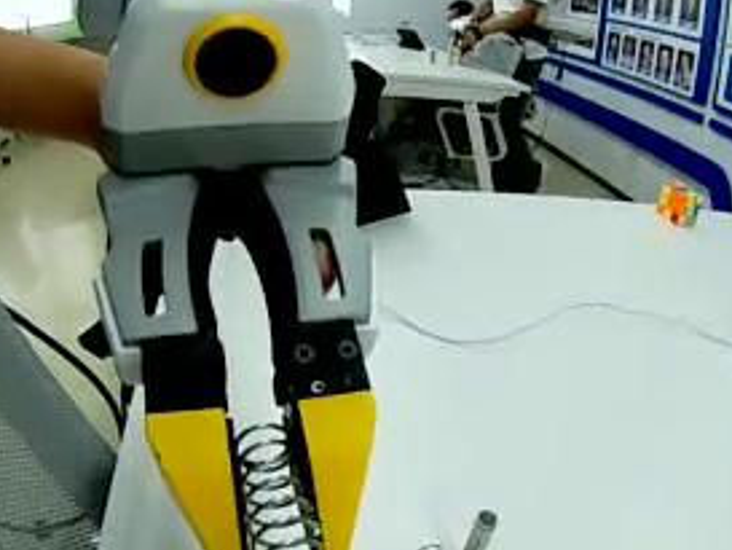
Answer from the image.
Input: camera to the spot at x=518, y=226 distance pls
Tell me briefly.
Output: Around 76.4 cm.
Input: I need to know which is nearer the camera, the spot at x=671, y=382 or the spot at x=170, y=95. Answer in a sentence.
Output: It's the spot at x=170, y=95.
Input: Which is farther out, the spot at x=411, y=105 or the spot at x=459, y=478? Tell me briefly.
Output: The spot at x=411, y=105, I'd say.
